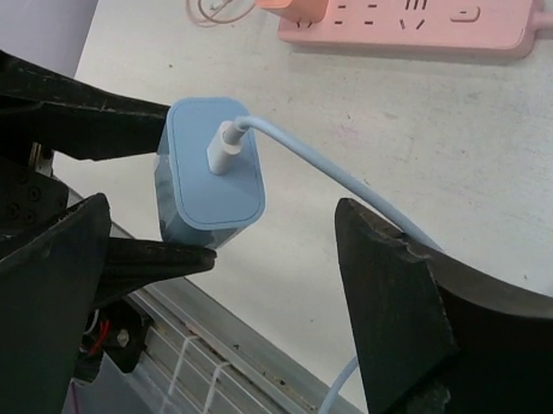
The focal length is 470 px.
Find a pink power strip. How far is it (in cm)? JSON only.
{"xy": [482, 18], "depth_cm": 29.5}
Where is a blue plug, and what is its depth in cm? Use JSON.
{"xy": [205, 207], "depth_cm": 13.8}
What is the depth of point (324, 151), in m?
0.396
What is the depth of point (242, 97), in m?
0.476
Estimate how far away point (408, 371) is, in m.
0.086
